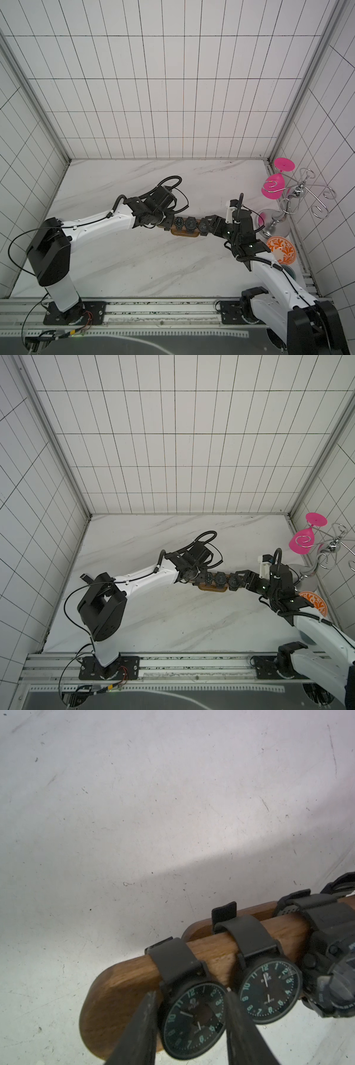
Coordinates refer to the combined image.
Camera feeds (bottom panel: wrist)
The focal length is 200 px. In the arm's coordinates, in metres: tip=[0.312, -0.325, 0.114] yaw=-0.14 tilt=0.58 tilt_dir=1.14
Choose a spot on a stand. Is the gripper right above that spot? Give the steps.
Stand: pixel (127, 980)
Spot straight below the gripper: (185, 1000)
Offset right in the picture ≈ -0.028 m
Offset up in the picture ≈ 0.009 m
Picture right, in the arm's axes = (cos(yaw), sin(yaw)) = (cos(-0.14), sin(-0.14)) = (0.990, -0.140)
Picture up, in the arm's axes = (-sin(yaw), cos(yaw)) = (0.140, 0.990)
Move = offset right * picture right + offset up * picture up = -0.028 * (0.990, -0.140) + 0.009 * (0.140, 0.990) = (-0.026, 0.013) m
New position = tip + move = (0.312, -0.325) + (-0.026, 0.013) = (0.286, -0.312) m
Length of the move = sqrt((-0.026)^2 + 0.013^2) = 0.029 m
Lined up (within 0.02 m)? 0.029 >= 0.02, so no
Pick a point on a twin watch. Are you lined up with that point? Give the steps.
Twin watch: pixel (268, 992)
Spot straight below the gripper: (185, 1000)
Offset right in the picture ≈ 0.044 m
Offset up in the picture ≈ 0.000 m
Picture right, in the arm's axes = (cos(yaw), sin(yaw)) = (cos(-0.14), sin(-0.14)) = (0.990, -0.140)
Picture up, in the arm's axes = (-sin(yaw), cos(yaw)) = (0.140, 0.990)
Move = offset right * picture right + offset up * picture up = 0.044 * (0.990, -0.140) + 0.000 * (0.140, 0.990) = (0.044, -0.006) m
New position = tip + move = (0.312, -0.325) + (0.044, -0.006) = (0.356, -0.331) m
Length of the move = sqrt(0.044^2 + (-0.006)^2) = 0.044 m
Lined up (within 0.02 m)? 0.044 >= 0.02, so no
